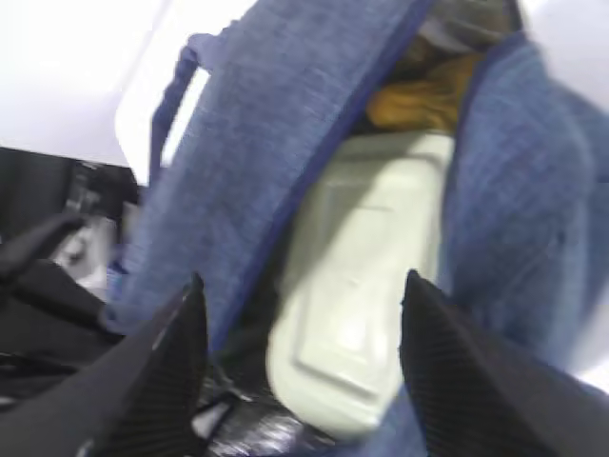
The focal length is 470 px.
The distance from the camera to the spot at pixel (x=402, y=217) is 20.5 centimeters.
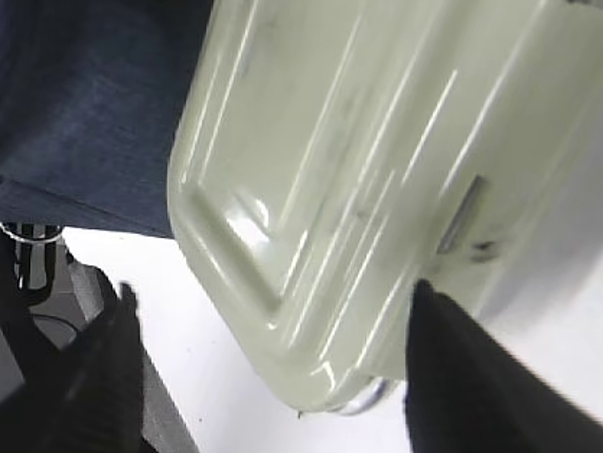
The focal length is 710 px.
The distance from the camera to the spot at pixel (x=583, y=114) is 14.0 centimeters.
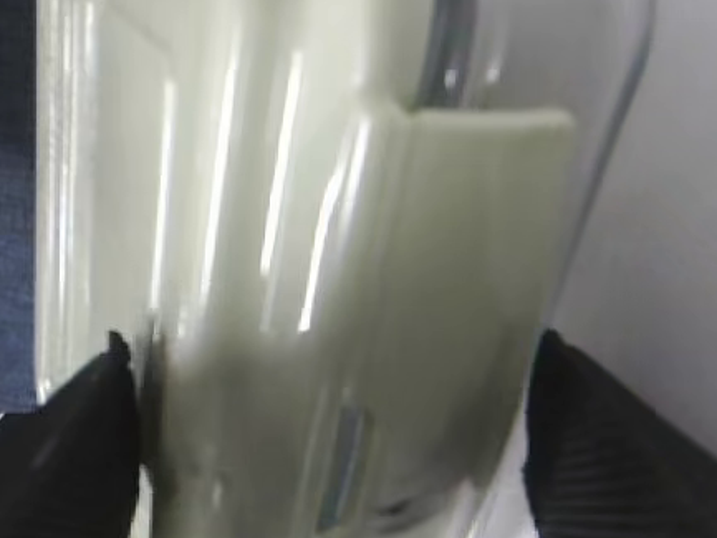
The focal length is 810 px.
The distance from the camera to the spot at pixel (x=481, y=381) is 9.7 centimeters.
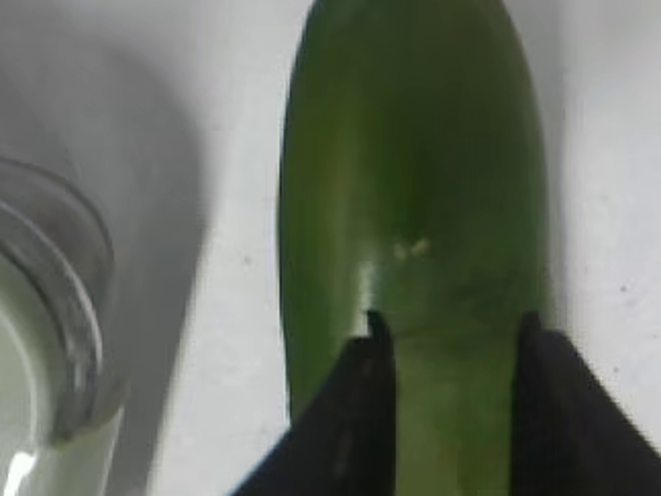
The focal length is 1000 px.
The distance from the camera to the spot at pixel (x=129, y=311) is 20.6 centimeters.
